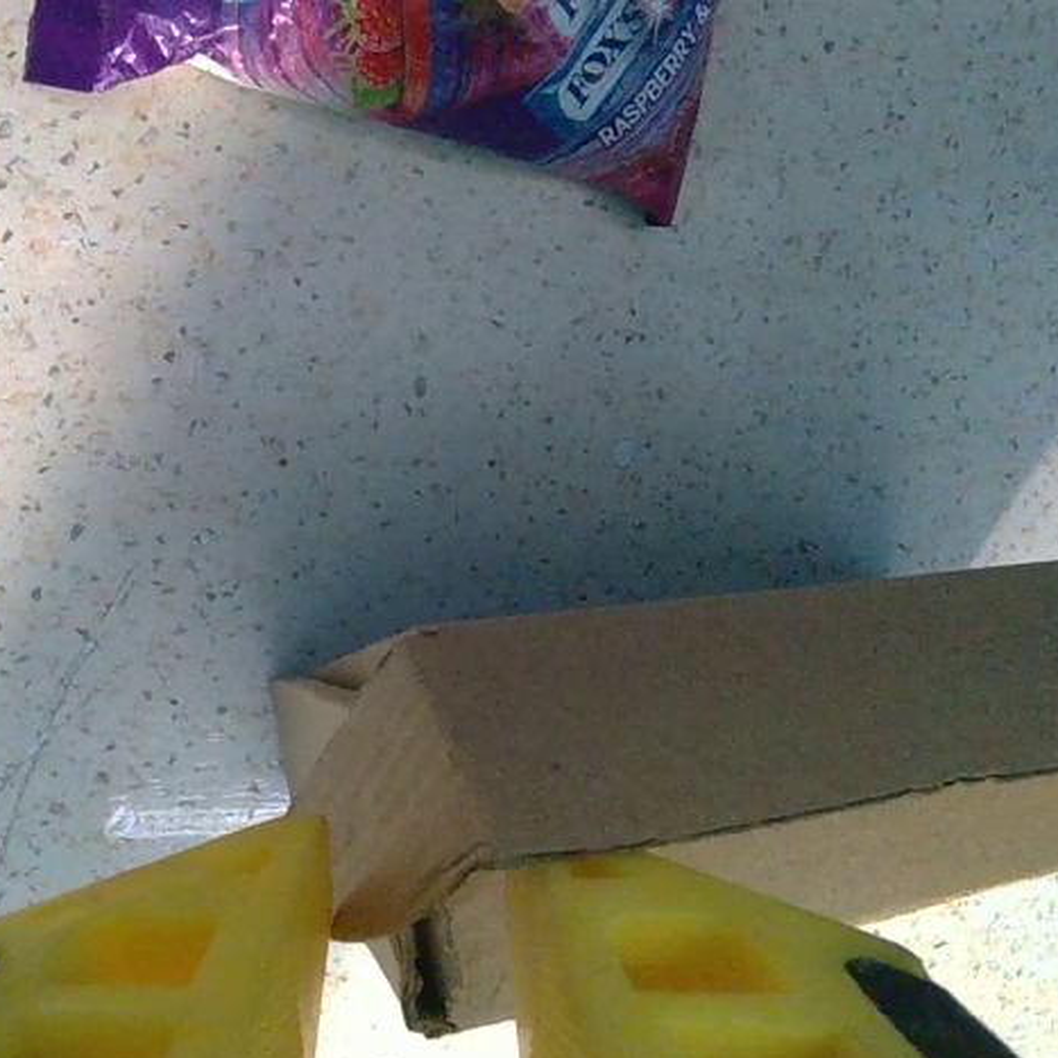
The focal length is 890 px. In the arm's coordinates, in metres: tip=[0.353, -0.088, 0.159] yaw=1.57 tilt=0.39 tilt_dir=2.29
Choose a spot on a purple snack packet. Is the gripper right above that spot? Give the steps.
Purple snack packet: at (578, 89)
Spot straight below the gripper: (410, 853)
Gap right in the picture ~ 0.074 m
Gap up in the picture ~ 0.111 m
Picture right, in the arm's axes = (cos(yaw), sin(yaw)) = (cos(1.57), sin(1.57)) = (0.001, 1.000)
Picture up, in the arm's axes = (-sin(yaw), cos(yaw)) = (-1.000, 0.001)
Move = gap right * picture right + gap up * picture up = 0.074 * (0.001, 1.000) + 0.111 * (-1.000, 0.001) = (-0.111, 0.074) m
Target = tip + move = (0.353, -0.088) + (-0.111, 0.074) = (0.242, -0.014) m
Length of the move = sqrt((-0.111)**2 + 0.074**2) = 0.133 m
Lined up (within 0.02 m)? 0.133 >= 0.02, so no
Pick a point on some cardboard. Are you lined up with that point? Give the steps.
Cardboard: at (866, 748)
Spot straight below the gripper: (410, 853)
Gap right in the picture ~ 0.056 m
Gap up in the picture ~ 0.007 m
Picture right, in the arm's axes = (cos(yaw), sin(yaw)) = (cos(1.57), sin(1.57)) = (0.001, 1.000)
Picture up, in the arm's axes = (-sin(yaw), cos(yaw)) = (-1.000, 0.001)
Move = gap right * picture right + gap up * picture up = 0.056 * (0.001, 1.000) + 0.007 * (-1.000, 0.001) = (-0.007, 0.056) m
Target = tip + move = (0.353, -0.088) + (-0.007, 0.056) = (0.346, -0.032) m
Length of the move = sqrt((-0.007)**2 + 0.056**2) = 0.056 m
Lined up (within 0.02 m)? 0.056 >= 0.02, so no
